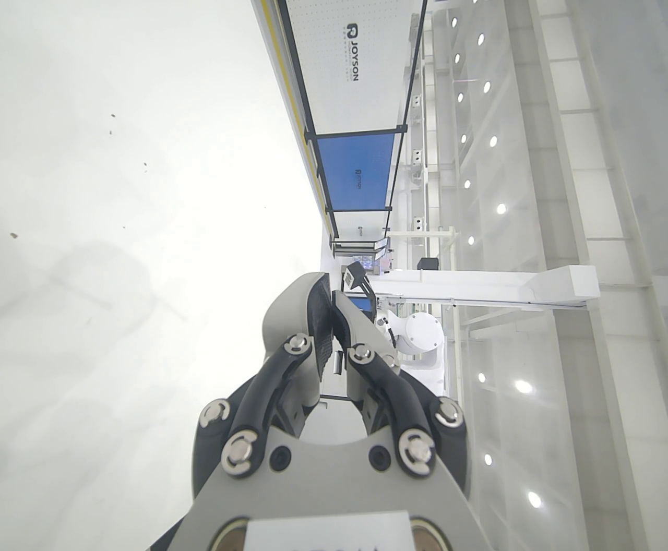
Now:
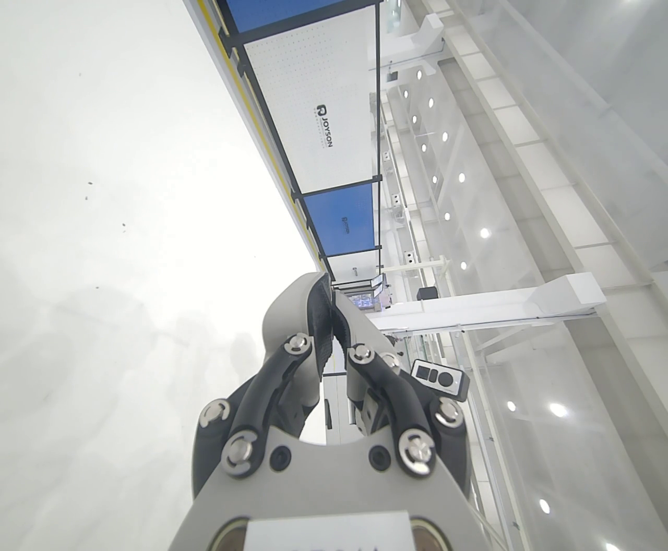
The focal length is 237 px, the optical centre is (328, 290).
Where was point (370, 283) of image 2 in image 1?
[374, 245]
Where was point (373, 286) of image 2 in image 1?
[376, 249]
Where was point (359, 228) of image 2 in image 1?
[372, 184]
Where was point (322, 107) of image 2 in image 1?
[354, 27]
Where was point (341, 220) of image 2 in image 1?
[354, 171]
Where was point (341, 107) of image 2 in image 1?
[376, 30]
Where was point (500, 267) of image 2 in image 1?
[507, 246]
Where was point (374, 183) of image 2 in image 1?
[397, 134]
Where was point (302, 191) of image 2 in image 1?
[317, 131]
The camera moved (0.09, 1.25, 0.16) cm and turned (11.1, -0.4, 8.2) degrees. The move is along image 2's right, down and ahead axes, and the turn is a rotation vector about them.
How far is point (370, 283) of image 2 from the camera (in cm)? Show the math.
Same point in image 1: (374, 245)
Lens distortion: small
Without the rotation = (374, 245) rotated by (-11.1, 0.4, -8.2) degrees = (371, 285)
Shift in y = 285 − 283 = 2 px, too small to triangulate
Estimated depth ≈ 417.3 cm
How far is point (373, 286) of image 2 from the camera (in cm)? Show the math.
Same point in image 1: (376, 249)
Lens distortion: small
Without the rotation = (376, 249) rotated by (-11.1, 0.4, -8.2) degrees = (374, 289)
Shift in y = 289 − 286 = 3 px, too small to triangulate
Estimated depth ≈ 412.8 cm
